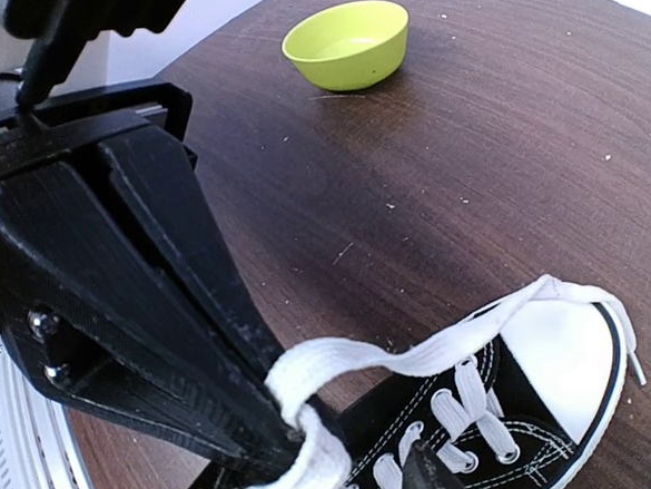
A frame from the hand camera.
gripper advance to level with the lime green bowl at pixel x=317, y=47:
31 centimetres.
